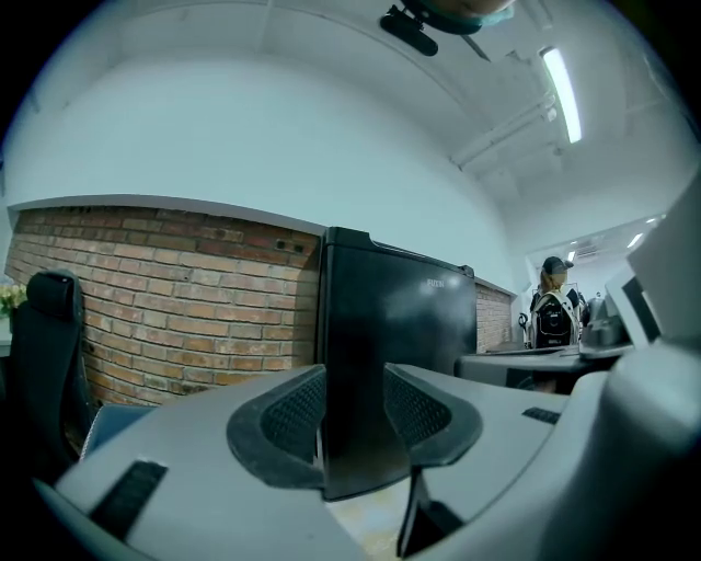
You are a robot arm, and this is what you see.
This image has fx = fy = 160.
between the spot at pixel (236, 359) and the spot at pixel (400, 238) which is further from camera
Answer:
the spot at pixel (400, 238)
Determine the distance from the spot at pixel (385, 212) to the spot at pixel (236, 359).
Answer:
89.3 cm
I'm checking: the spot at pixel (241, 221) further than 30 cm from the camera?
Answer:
yes
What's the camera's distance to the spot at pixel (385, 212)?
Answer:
76.6 cm
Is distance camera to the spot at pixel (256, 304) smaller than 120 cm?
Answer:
yes
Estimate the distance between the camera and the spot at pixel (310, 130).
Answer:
63.6 cm
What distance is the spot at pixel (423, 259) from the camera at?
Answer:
29.6 cm
